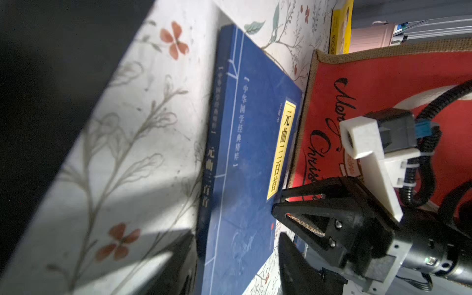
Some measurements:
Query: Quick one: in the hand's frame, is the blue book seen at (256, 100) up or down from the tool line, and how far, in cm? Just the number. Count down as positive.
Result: -7
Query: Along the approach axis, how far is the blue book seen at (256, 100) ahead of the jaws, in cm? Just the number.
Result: 4
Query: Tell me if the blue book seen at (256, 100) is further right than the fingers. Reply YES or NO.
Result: YES
